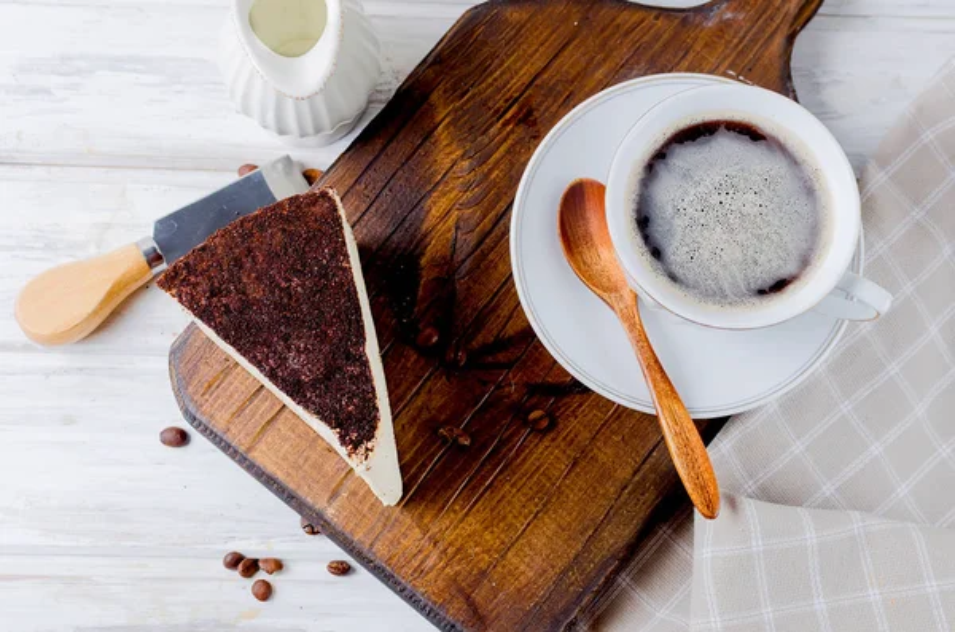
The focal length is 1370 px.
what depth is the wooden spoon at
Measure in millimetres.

547 millimetres

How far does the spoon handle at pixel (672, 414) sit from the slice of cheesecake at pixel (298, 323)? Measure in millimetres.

159 millimetres

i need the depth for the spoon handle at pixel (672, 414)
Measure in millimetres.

533 millimetres

